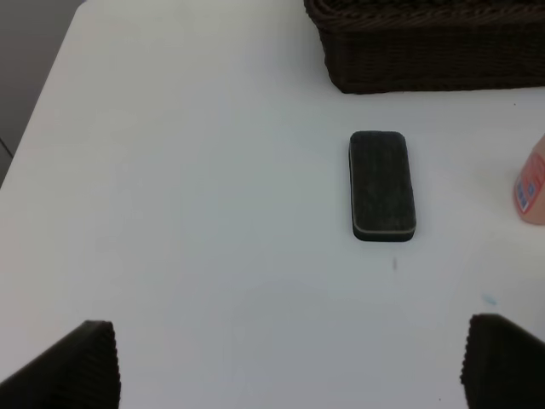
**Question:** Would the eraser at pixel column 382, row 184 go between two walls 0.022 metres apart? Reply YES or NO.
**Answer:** NO

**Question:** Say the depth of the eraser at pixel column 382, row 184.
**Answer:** It's about 43.9 centimetres away.

